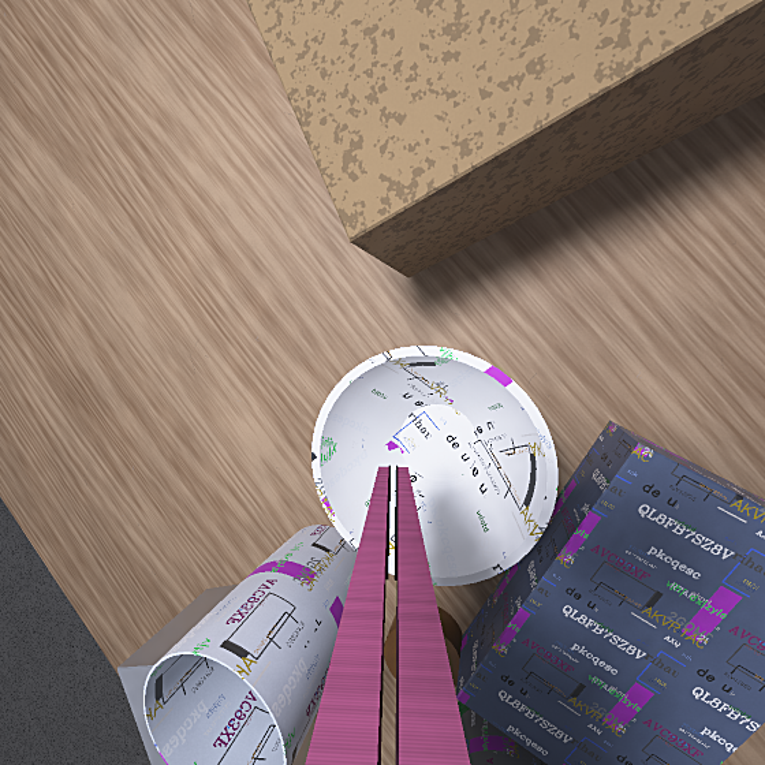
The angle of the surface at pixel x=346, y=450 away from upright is 33 deg.
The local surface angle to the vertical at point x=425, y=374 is 35 deg.
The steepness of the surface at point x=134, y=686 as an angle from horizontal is 0 deg.
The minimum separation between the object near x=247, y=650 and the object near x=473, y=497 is 3.1 centimetres.
